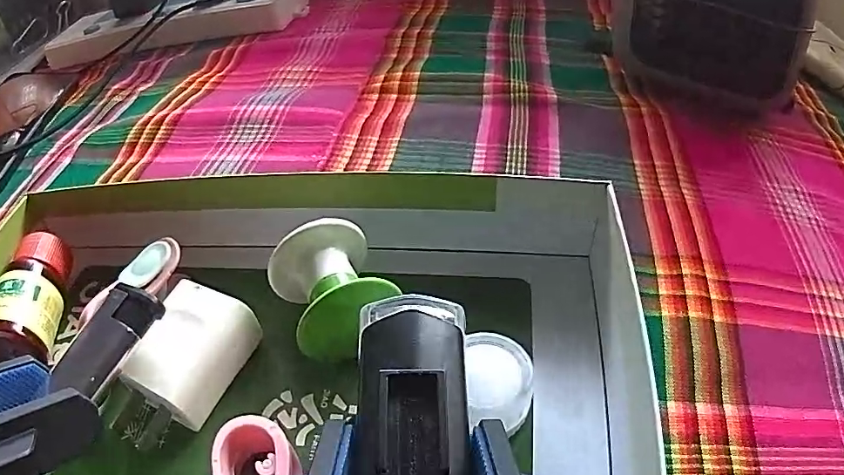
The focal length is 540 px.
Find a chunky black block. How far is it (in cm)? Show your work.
Location: (411, 442)
Edge pixels: (354, 437), (469, 437)
Span in the image = 469 - 354 = 115 px
Physical span ≈ 2.4 cm
Depth = focal length × physical span / span in the image = 540 × 2.4 / 115 = 11.3 cm
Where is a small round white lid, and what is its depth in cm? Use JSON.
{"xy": [498, 381], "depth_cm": 13.9}
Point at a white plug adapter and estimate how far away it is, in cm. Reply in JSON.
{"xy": [189, 363], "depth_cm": 14.7}
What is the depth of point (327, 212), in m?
0.184
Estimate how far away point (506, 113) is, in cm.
25.8
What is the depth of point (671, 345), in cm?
16.4
